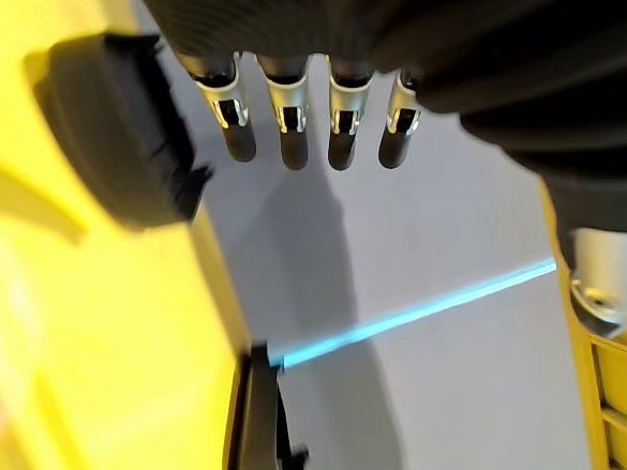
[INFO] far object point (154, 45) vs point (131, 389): point (154, 45)
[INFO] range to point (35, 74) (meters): 0.182
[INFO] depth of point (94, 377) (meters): 0.161
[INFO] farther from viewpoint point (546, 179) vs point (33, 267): point (33, 267)
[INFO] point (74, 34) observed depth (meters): 0.225
